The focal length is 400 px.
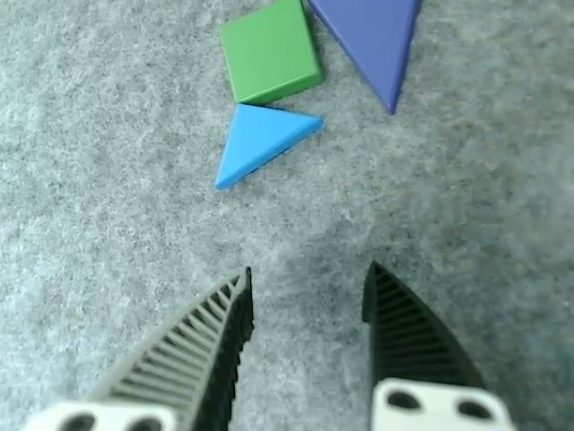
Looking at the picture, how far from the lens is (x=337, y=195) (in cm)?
14.6

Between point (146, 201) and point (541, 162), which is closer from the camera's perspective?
point (541, 162)

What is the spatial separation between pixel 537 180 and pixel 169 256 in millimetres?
133

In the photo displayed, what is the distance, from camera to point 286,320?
0.143m

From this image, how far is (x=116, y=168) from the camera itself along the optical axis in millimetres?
171

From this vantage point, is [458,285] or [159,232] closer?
[458,285]

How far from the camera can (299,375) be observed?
0.139 meters

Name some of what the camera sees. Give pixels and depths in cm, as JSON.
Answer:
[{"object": "dark blue triangle", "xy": [372, 30], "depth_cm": 14.4}, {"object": "light blue triangle", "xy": [259, 140], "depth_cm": 14.9}, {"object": "green square", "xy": [269, 49], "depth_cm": 15.1}]

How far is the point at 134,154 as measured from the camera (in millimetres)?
169

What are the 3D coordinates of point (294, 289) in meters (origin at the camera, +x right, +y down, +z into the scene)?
(0.003, 0.026, 0.144)

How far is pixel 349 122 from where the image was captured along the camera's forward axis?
150 millimetres

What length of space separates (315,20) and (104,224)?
118 mm

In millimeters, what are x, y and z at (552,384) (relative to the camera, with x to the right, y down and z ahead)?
(79, 50, 121)

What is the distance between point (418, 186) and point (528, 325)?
0.055 m

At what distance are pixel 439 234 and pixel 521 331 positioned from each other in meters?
0.038

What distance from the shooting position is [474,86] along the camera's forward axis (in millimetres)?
141

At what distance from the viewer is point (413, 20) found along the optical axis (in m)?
0.144
